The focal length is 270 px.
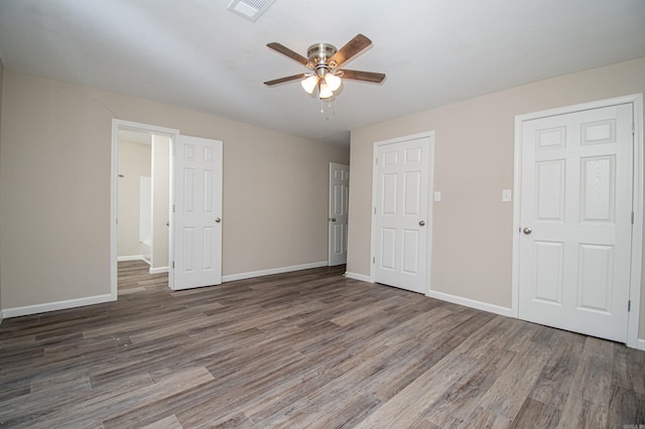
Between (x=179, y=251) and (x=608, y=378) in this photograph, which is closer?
(x=608, y=378)

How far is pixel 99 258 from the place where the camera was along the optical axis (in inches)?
130

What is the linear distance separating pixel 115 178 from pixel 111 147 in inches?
14.9

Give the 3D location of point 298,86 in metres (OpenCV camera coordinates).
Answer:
(-0.26, -1.44, 3.07)

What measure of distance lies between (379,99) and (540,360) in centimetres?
302

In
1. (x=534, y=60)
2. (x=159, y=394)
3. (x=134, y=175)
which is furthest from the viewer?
(x=134, y=175)

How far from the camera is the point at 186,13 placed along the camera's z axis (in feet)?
6.40

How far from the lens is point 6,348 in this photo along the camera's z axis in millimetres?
2221

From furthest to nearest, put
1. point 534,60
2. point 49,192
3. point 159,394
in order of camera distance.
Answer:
1. point 49,192
2. point 534,60
3. point 159,394

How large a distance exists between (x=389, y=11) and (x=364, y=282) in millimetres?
3568

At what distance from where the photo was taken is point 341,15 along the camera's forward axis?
1938 mm

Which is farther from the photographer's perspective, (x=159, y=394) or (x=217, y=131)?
(x=217, y=131)

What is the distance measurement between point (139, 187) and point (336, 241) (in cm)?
465

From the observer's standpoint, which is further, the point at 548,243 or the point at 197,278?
the point at 197,278

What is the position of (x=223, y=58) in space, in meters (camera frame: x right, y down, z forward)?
(-0.91, -1.43, 2.53)

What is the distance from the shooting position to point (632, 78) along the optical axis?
244 cm

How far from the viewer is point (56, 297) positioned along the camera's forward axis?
10.1 ft

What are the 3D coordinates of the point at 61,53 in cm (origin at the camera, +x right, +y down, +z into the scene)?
(-237, -146, 250)

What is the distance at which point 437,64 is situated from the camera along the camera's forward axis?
2.58 meters

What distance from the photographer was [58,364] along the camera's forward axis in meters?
2.03

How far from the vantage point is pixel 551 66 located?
2574mm

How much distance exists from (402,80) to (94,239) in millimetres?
3961

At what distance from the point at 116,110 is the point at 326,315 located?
3526mm
